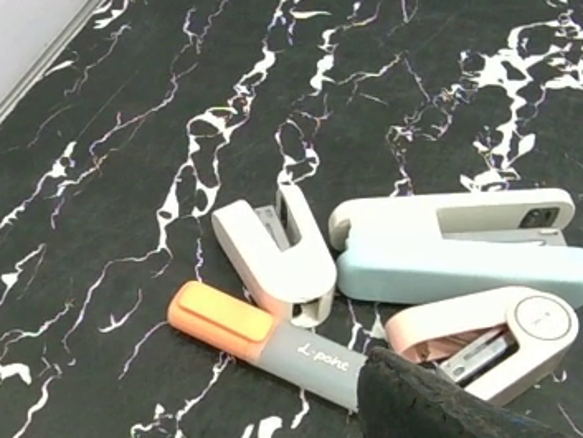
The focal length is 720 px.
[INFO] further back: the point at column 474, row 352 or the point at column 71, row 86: the point at column 71, row 86
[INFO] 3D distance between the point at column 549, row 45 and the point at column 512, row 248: 17.7 cm
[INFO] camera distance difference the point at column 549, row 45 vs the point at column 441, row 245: 13.0 cm
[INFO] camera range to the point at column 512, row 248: 31.6 cm
